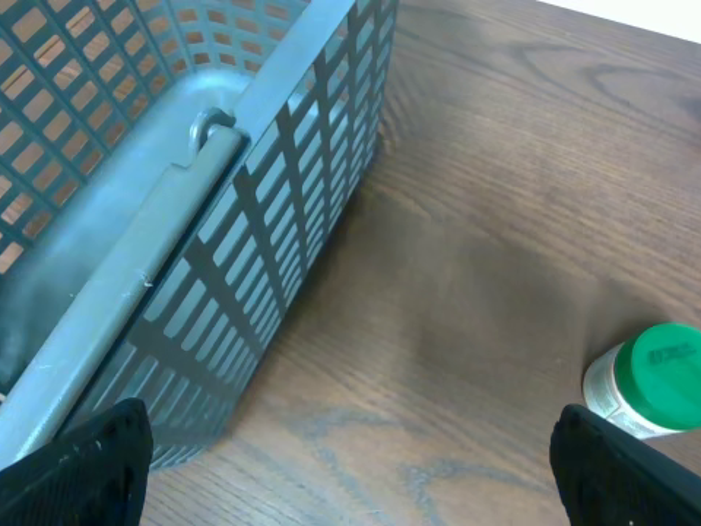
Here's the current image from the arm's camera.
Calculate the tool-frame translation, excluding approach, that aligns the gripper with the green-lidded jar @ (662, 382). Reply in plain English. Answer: Move 19.6 cm right and 12.6 cm down.
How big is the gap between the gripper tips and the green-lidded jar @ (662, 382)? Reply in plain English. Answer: The gap is 28.5 cm.
